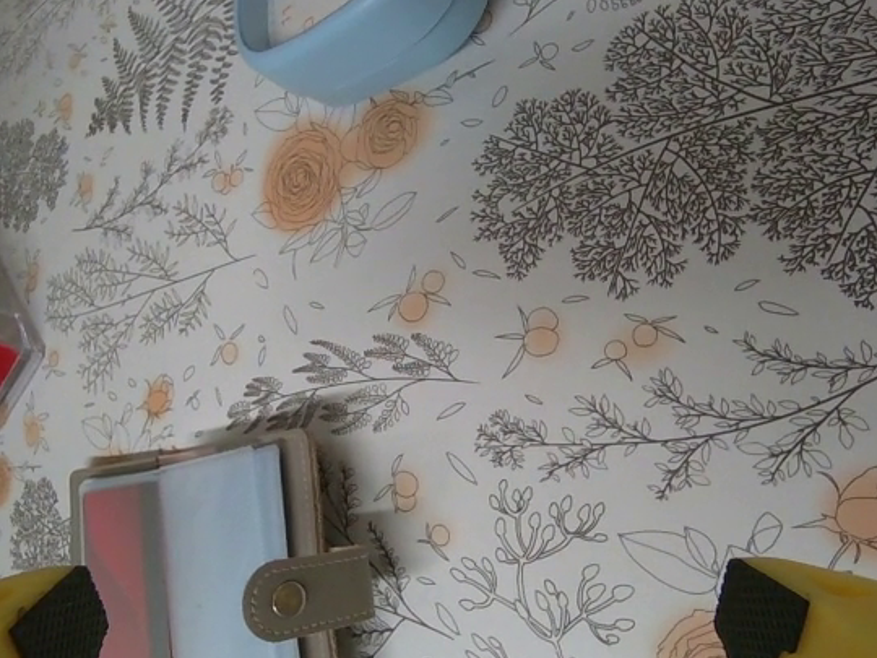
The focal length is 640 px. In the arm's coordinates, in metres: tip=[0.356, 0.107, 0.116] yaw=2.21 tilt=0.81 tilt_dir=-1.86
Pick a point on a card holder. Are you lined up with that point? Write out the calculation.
Card holder: at (307, 595)
Spot straight below the gripper: (602, 529)
Gap right in the image ~ -0.075 m
Gap up in the image ~ -0.018 m
Image right, in the arm's axes = (cos(yaw), sin(yaw)) = (cos(2.21), sin(2.21)) = (-0.597, 0.803)
Image up, in the arm's axes = (-sin(yaw), cos(yaw)) = (-0.803, -0.597)
Move = gap right * image right + gap up * image up = -0.075 * (-0.597, 0.803) + (-0.018) * (-0.803, -0.597) = (0.059, -0.049) m
Target = tip + move = (0.356, 0.107) + (0.059, -0.049) = (0.415, 0.058) m
Distance to move = sqrt(0.059**2 + (-0.049)**2) = 0.077 m
Lined up (within 0.02 m)? 0.077 >= 0.02, so no
